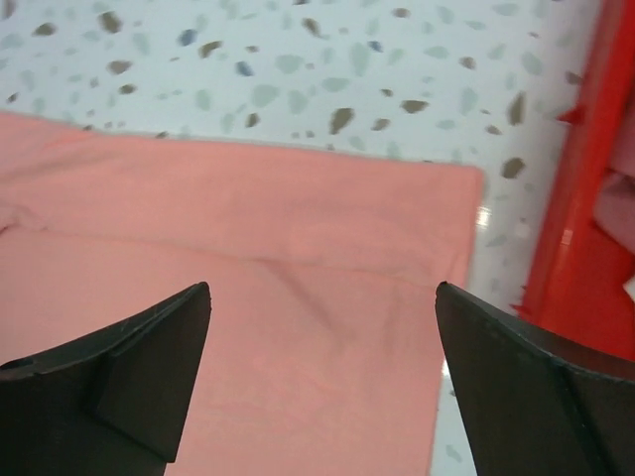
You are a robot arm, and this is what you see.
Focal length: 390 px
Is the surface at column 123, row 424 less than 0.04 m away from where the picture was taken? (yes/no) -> No
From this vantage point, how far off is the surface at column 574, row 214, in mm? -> 227 mm
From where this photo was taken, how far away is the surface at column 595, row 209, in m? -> 0.283 m
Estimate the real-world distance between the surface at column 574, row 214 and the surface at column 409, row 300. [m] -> 0.137 m
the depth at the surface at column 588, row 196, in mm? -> 226 mm
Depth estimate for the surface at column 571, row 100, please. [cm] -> 29.5 cm
